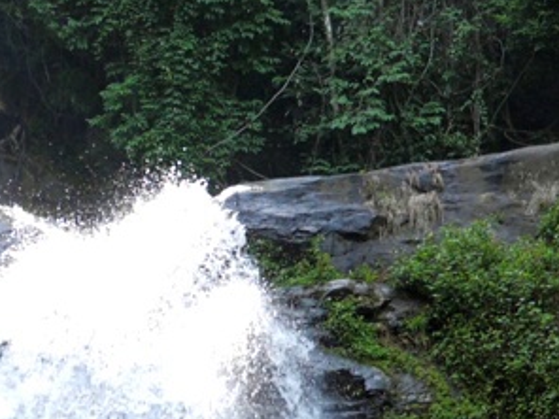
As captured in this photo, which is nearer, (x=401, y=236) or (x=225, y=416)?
(x=225, y=416)

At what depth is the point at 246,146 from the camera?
1913cm

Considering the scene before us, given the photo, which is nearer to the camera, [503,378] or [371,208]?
[503,378]

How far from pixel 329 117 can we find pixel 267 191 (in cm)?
616

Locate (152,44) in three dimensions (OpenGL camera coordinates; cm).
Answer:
(-230, 297, -1913)

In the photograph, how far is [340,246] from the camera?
1306cm

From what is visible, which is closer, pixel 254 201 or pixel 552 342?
pixel 552 342

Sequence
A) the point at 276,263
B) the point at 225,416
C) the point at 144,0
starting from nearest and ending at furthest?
the point at 225,416, the point at 276,263, the point at 144,0

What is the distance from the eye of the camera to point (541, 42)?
1922 cm

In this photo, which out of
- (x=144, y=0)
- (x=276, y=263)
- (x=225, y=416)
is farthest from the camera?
(x=144, y=0)

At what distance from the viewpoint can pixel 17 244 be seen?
522 inches

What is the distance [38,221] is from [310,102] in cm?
735

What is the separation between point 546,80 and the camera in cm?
2031

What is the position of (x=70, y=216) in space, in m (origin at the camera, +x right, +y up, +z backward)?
(-3.96, -0.12, -20.04)

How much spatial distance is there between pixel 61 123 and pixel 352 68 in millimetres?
6007

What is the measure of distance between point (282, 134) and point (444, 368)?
1028cm

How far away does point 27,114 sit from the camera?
21.2 metres

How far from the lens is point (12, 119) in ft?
68.8

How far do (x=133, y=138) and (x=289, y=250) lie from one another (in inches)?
251

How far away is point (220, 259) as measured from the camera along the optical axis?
505 inches

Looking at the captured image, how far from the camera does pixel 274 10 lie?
19696 millimetres

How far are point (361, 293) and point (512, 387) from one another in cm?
212

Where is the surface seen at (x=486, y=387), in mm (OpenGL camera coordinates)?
(1971, -1708, -10330)
